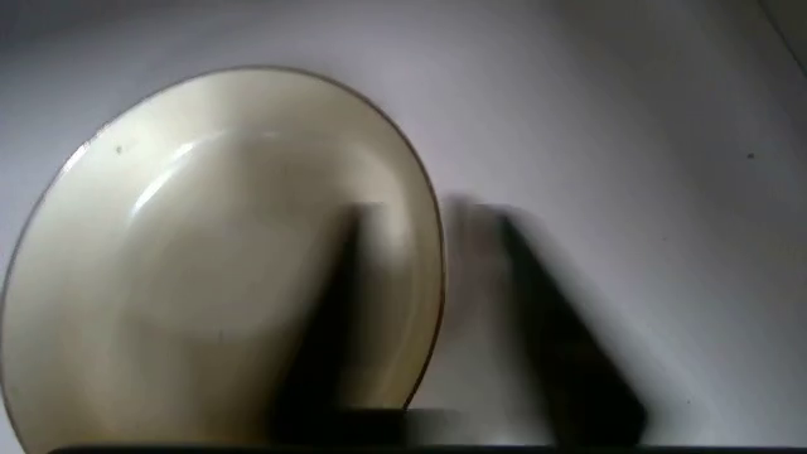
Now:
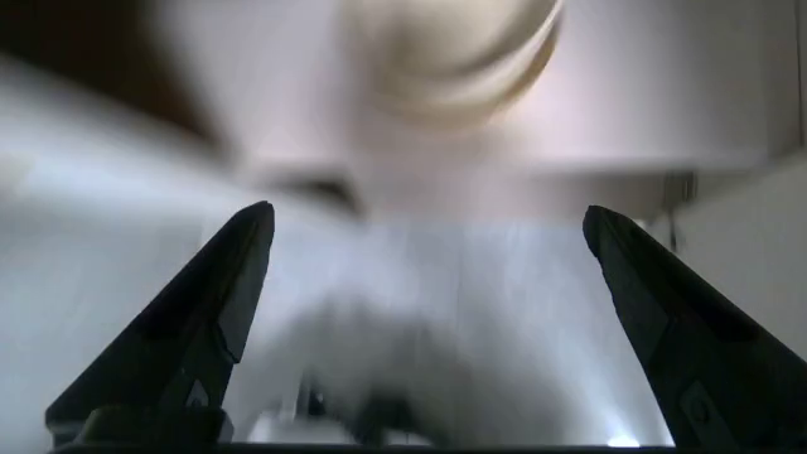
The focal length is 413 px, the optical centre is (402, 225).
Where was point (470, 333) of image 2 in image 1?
out of view
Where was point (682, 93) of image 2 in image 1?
[701, 281]
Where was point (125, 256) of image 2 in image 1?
out of view
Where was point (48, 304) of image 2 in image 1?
out of view
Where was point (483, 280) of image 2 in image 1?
out of view
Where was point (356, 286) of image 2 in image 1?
out of view
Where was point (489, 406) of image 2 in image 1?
out of view
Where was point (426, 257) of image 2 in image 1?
out of view
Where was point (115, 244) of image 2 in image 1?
out of view
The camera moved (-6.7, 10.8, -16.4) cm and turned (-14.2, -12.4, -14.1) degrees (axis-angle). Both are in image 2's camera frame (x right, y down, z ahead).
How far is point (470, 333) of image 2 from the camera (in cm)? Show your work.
In image 1: out of view, so can't triangulate
Estimated depth ~ 70.3 cm
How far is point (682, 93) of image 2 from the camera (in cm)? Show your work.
In image 1: (701, 281)
Lens distortion: small
Without the rotation = (701, 281) rotated by (14.2, 12.4, 14.1) degrees = (837, 276)
Parallax in y = 276 - 93 = 183 px
Pixels from centre = 276 - 225 = 51 px
Depth = (focal length * move down - pixels from centre * move ahead) / parallax = (413 * 10.8 - 51 * (-16.4)) / 183 = (4460.4 - (-836.4)) / 183 = 5296.8 / 183 = 28.9 cm
